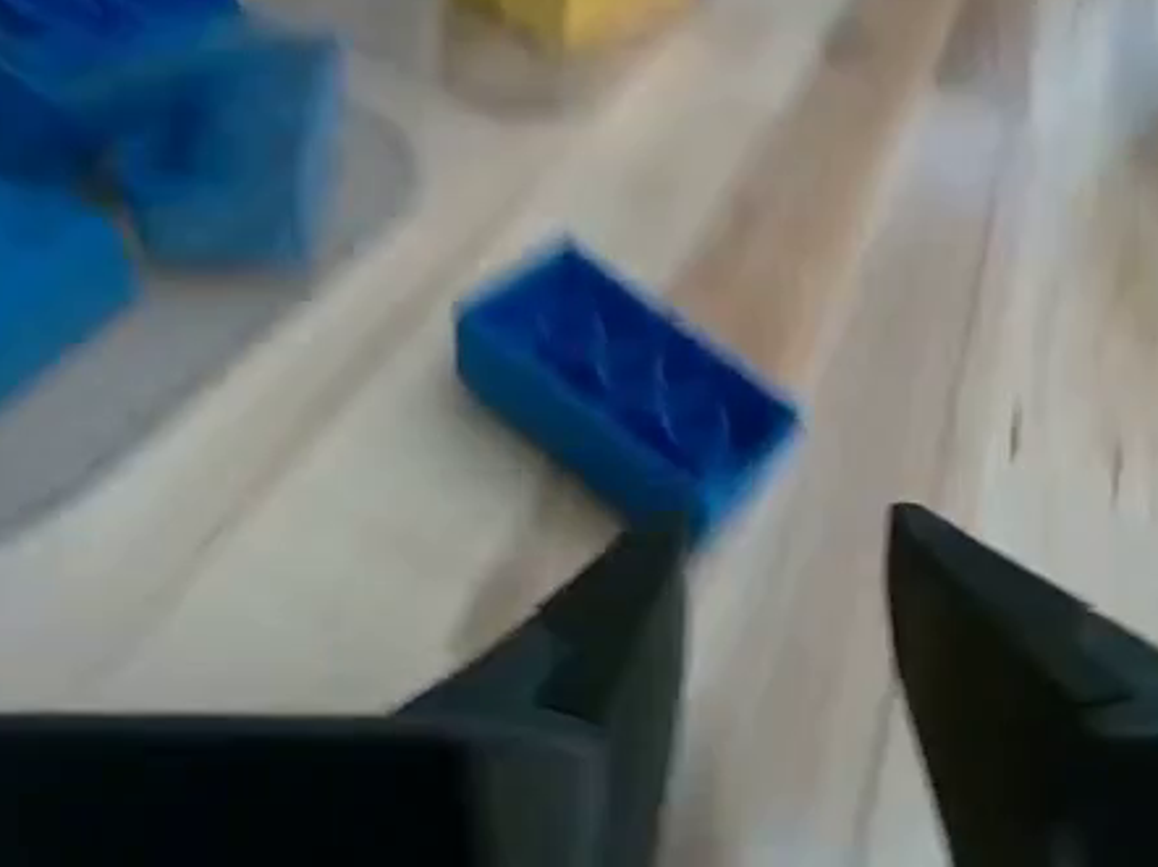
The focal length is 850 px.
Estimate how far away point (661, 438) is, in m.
0.15
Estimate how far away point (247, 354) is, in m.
0.17
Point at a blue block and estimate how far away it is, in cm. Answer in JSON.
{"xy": [645, 409], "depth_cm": 15.6}
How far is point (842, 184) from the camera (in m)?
0.27
